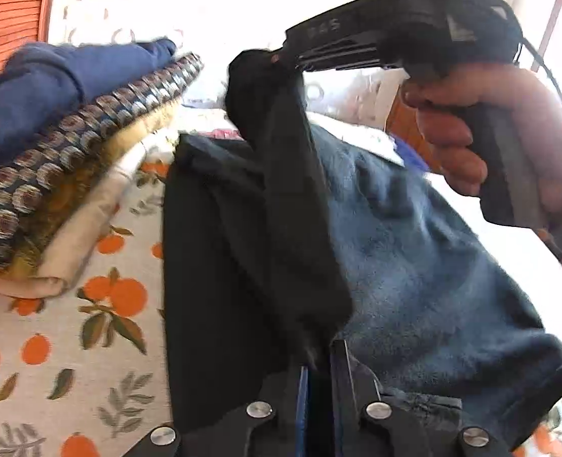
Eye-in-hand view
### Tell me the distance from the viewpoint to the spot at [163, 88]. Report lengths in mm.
About 240 millimeters.

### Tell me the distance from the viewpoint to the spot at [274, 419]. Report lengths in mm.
About 69 millimeters.

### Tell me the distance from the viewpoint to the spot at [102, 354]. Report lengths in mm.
About 130 millimeters.

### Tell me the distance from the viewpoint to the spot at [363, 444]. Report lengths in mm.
About 59 millimeters.

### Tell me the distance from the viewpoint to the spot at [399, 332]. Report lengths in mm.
About 147 millimeters.

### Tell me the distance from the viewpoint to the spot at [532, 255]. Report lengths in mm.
About 313 millimeters.

